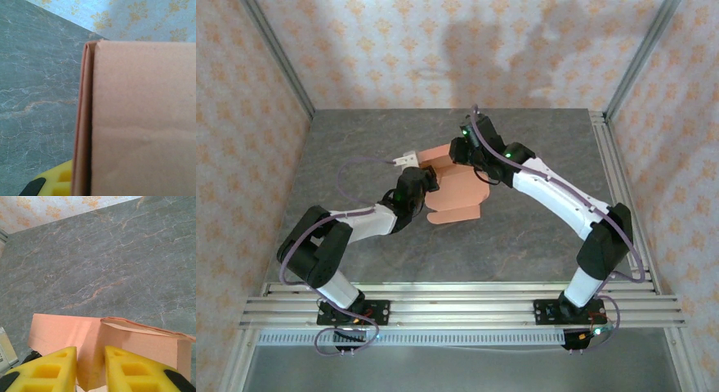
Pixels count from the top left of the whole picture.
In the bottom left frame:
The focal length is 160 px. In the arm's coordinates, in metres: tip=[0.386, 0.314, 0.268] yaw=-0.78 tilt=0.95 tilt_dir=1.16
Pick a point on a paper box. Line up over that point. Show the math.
Paper box: at (94, 359)
Going straight down, the gripper lands at: (90, 352)
Offset right in the image ≈ 0.005 m
Offset up in the image ≈ -0.004 m
Image right, in the arm's axes = (cos(yaw), sin(yaw)) = (cos(-0.78), sin(-0.78)) = (0.711, -0.703)
Image up, in the arm's axes = (-sin(yaw), cos(yaw)) = (0.703, 0.711)
Move = offset right × image right + offset up × image up = 0.005 × (0.711, -0.703) + (-0.004) × (0.703, 0.711) = (0.001, -0.006) m
Target = tip + move = (0.386, 0.314) + (0.001, -0.006) = (0.387, 0.308) m
Distance to move = √(0.001² + (-0.006)²) = 0.006 m
Lined up before the move (within 0.02 m)? 0.006 < 0.02, so yes
